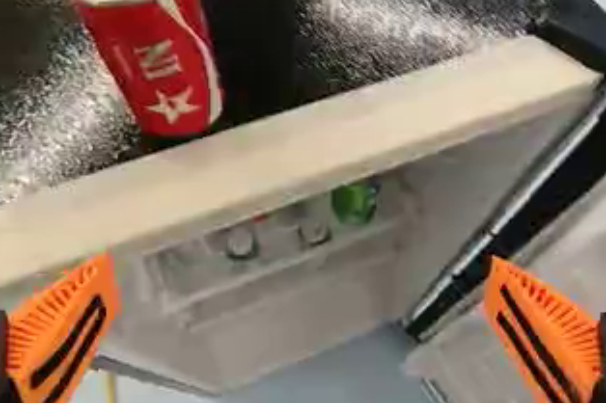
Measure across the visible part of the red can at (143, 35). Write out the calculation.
True size ≈ 5.7 cm
Edge pixels: (102, 53), (201, 12)
Size in the image = √((201 − 102)² + (53 − 12)²) = 107 px
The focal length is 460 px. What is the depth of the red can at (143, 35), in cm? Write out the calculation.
Depth = focal length × true size / size in the image = 460 × 5.7 / 107 = 24.5 cm
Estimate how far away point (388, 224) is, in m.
0.672
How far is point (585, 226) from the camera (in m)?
0.320
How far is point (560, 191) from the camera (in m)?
0.394
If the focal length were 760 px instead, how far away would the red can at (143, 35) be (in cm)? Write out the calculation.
Depth = focal length × true size / size in the image = 760 × 5.7 / 107 = 40.5 cm
